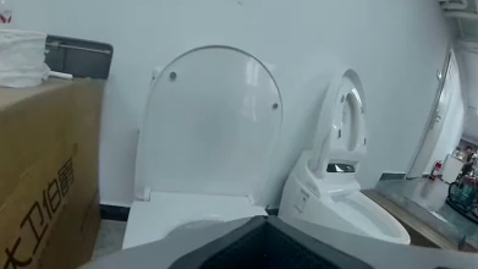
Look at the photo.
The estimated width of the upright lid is 14 in.
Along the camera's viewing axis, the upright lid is 17 in out.
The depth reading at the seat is 14 in.
